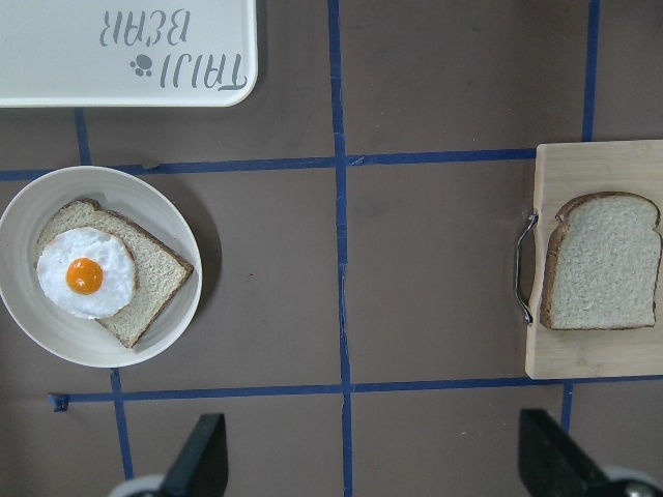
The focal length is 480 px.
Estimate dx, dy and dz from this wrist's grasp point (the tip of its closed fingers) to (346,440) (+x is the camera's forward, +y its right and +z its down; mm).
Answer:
(366, 2, 152)

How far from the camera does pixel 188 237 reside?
1.519 feet

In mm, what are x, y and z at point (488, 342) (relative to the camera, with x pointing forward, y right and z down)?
(503, 162, 98)

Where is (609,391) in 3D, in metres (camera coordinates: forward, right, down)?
(0.515, 0.296, 0.154)

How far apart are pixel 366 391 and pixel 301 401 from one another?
69mm

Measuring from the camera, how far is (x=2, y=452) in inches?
20.83

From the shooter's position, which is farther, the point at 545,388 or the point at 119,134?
the point at 545,388

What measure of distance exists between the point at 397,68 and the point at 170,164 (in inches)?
9.19

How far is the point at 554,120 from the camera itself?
0.457 metres

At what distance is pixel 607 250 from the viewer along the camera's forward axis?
45.9 cm

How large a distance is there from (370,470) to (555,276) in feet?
0.944

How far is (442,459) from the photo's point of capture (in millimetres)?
531

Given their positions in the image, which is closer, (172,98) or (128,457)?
(172,98)

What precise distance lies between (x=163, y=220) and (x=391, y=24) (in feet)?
0.928

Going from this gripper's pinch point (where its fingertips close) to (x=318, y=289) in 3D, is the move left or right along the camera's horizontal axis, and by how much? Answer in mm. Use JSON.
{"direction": "left", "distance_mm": 27}

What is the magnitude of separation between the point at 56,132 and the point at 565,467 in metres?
0.498

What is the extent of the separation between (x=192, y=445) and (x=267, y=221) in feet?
1.185

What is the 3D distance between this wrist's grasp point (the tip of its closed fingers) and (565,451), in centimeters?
6.2

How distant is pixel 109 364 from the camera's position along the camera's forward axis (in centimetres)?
48.2

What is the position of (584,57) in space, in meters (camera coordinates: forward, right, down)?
(0.445, 0.233, -0.177)

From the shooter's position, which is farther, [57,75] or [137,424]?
[137,424]

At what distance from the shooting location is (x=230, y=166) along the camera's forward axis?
1.527ft

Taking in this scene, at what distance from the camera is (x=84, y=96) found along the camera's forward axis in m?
0.449

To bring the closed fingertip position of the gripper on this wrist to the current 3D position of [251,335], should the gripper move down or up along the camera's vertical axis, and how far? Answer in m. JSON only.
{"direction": "down", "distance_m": 0.033}

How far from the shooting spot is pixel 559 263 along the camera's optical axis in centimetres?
46.1
